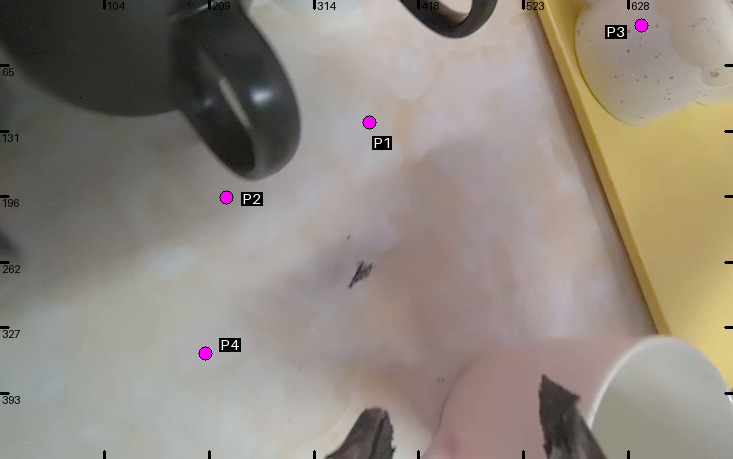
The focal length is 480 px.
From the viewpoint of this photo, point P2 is 208 mm away.
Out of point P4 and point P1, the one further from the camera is point P1.
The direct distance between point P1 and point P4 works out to 112 mm.
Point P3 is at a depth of 240 mm.
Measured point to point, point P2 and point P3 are 233 mm apart.
